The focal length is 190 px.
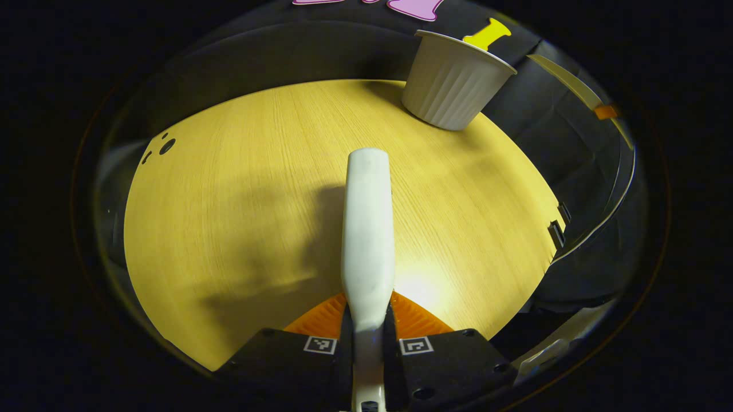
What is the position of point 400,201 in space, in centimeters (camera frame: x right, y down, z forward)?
(4.0, -1.1, 20.9)

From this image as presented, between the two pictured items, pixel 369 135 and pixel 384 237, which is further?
pixel 369 135

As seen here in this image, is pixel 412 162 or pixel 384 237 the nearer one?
pixel 384 237

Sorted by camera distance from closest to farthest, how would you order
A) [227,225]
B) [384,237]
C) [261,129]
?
[384,237] < [227,225] < [261,129]

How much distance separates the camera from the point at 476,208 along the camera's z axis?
23.1 centimetres

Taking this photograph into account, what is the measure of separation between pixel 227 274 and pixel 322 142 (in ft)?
0.699

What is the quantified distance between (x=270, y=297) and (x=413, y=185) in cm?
21.5

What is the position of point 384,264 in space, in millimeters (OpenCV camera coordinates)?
(10, 34, 97)

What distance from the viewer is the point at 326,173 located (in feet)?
0.668

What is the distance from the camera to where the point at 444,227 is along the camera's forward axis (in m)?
0.206

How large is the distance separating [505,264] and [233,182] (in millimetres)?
387

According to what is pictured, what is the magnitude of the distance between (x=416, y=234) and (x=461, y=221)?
0.074 metres

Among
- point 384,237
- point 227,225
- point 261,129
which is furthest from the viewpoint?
point 261,129

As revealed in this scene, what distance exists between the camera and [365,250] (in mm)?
99

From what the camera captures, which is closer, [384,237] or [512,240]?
[384,237]

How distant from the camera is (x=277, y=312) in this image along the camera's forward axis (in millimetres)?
133

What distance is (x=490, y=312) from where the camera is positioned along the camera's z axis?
0.551ft

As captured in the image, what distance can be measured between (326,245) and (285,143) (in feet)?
0.523

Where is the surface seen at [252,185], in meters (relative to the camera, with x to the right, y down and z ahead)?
(-0.129, -0.030, 0.177)

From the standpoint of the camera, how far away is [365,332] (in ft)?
0.281

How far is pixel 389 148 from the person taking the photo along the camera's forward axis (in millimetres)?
242

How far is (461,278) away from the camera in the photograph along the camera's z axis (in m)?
0.183

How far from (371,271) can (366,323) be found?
0.037 m
